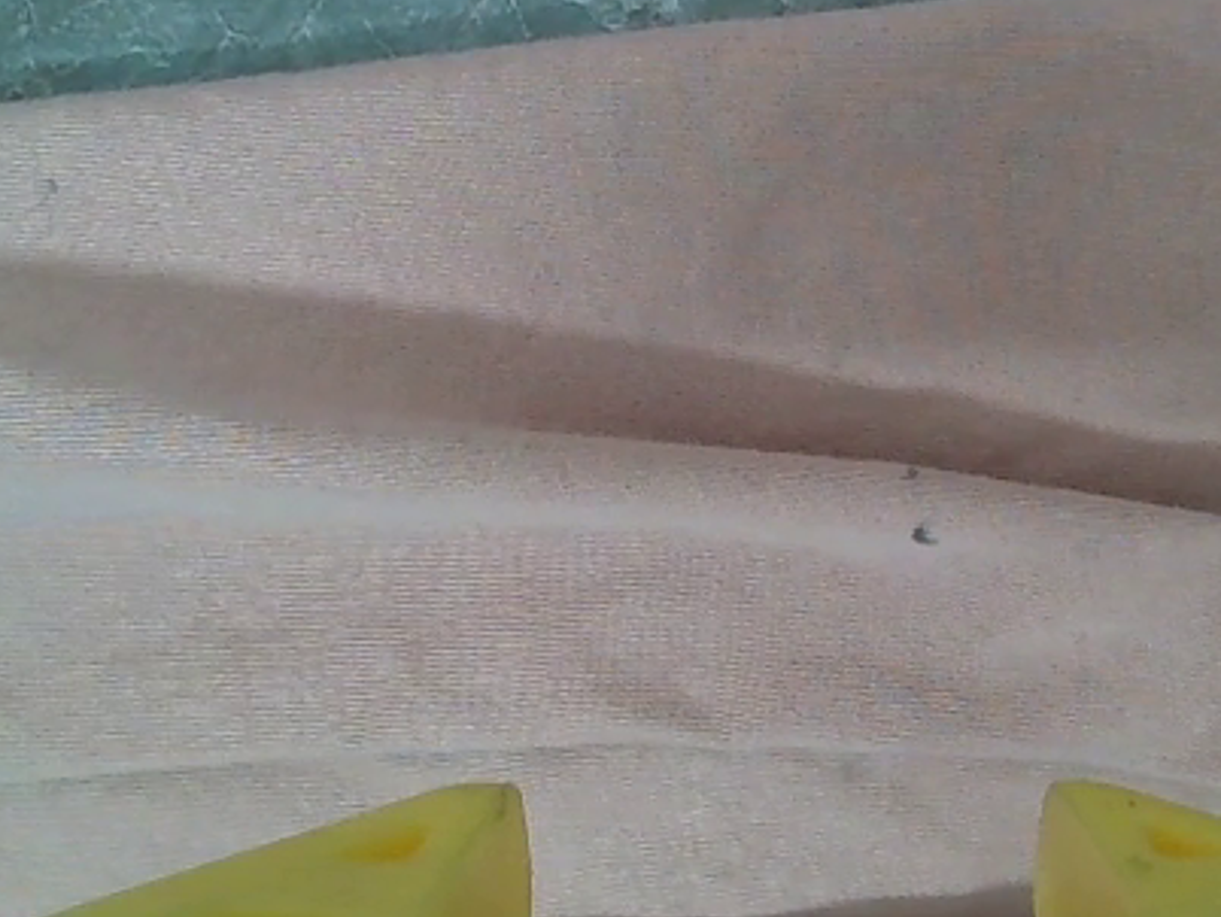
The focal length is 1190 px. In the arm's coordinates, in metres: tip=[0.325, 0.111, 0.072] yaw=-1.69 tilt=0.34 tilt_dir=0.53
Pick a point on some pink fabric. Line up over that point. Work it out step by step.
Pink fabric: at (782, 444)
Spot straight below the gripper: (874, 596)
Offset right in the image ≈ -0.012 m
Offset up in the image ≈ 0.019 m
Image right, in the arm's axes = (cos(yaw), sin(yaw)) = (cos(-1.69), sin(-1.69)) = (-0.119, -0.993)
Image up, in the arm's axes = (-sin(yaw), cos(yaw)) = (0.993, -0.119)
Move = offset right × image right + offset up × image up = -0.012 × (-0.119, -0.993) + 0.019 × (0.993, -0.119) = (0.020, 0.010) m
Goal = tip + move = (0.325, 0.111) + (0.020, 0.010) = (0.345, 0.121) m
Length of the move = √(0.020² + 0.010²) = 0.022 m
Lined up before the move (within 0.02 m)? 0.022 ≥ 0.02, so no
